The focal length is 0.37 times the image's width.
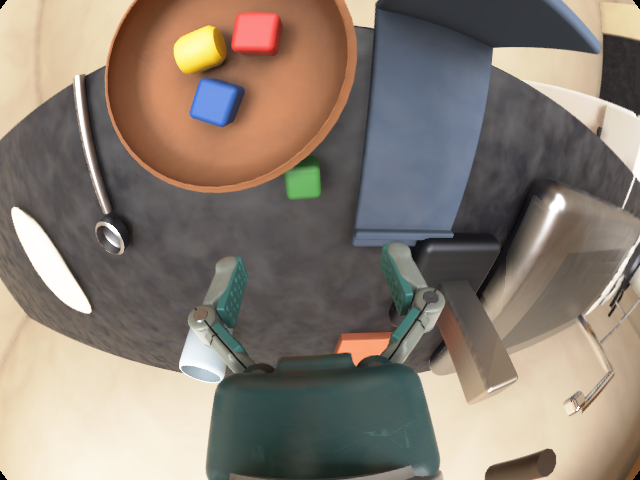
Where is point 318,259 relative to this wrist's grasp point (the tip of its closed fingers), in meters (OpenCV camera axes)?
(0.002, 0.012, 0.161)

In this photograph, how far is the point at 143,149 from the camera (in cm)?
15.8

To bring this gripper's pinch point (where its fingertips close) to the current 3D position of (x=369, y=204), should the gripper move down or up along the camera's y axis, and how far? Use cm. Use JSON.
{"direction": "up", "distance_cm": 4.5}

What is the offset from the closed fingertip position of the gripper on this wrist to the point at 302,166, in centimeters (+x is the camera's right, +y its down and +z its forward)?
(-1.0, -6.8, 6.1)

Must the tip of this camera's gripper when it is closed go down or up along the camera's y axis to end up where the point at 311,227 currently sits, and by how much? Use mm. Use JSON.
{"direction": "up", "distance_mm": 24}

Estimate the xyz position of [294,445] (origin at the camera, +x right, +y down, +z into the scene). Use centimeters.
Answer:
(-0.6, 4.5, 3.8)

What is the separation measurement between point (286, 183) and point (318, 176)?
0.086 feet

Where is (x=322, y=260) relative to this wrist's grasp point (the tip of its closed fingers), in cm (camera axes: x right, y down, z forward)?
(0.7, 1.4, 16.2)

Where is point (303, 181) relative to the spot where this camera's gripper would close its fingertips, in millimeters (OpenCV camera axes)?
(-9, -57, 65)

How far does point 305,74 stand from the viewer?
0.160 m

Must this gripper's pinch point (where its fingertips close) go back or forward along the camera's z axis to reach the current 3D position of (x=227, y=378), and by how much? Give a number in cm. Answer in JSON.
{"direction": "back", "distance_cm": 6.6}

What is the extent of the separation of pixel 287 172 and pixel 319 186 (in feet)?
0.093

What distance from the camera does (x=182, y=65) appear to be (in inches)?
4.72

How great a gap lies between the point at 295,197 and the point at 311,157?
4.0cm

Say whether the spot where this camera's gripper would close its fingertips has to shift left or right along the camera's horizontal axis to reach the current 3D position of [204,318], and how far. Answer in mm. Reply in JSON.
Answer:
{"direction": "left", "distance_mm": 41}

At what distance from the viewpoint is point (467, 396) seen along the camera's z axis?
0.177 metres

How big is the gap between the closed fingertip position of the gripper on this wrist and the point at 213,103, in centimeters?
13.6

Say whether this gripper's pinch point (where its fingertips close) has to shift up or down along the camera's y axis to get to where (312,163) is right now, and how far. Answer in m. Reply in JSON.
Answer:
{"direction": "up", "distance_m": 0.072}

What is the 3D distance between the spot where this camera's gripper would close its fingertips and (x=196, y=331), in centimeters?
6.5

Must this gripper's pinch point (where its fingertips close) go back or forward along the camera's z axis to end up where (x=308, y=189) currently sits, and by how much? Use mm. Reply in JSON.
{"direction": "forward", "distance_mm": 69}
